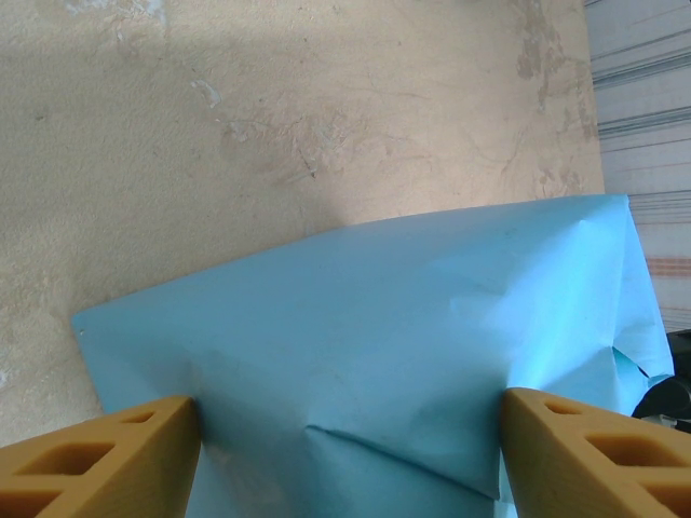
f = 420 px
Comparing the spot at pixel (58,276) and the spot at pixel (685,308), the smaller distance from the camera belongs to the spot at pixel (58,276).
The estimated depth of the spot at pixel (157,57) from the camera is 183 millimeters.
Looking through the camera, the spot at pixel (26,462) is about 65 millimeters away.
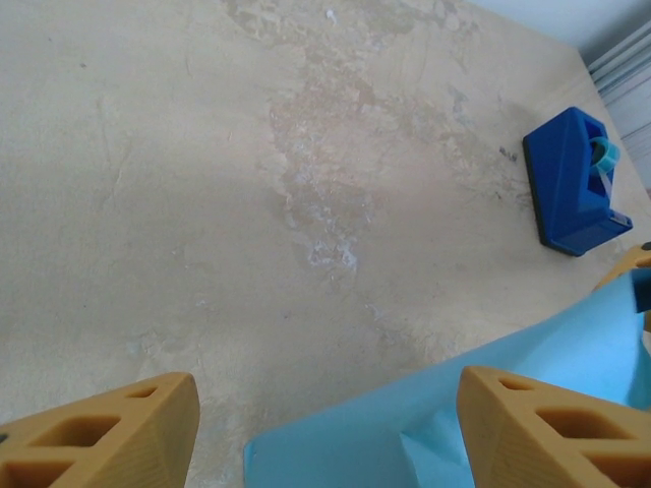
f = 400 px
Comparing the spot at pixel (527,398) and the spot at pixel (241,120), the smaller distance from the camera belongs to the spot at pixel (527,398).
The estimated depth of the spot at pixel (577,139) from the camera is 423 millimeters.
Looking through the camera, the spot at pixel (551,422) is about 71 millimeters away.
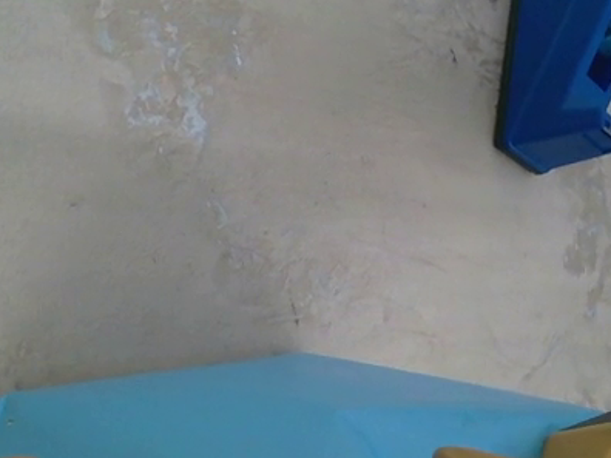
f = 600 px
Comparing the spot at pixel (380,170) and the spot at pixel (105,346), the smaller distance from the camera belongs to the spot at pixel (105,346).
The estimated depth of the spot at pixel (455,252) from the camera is 408 millimeters.
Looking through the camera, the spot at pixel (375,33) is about 367 millimeters away.
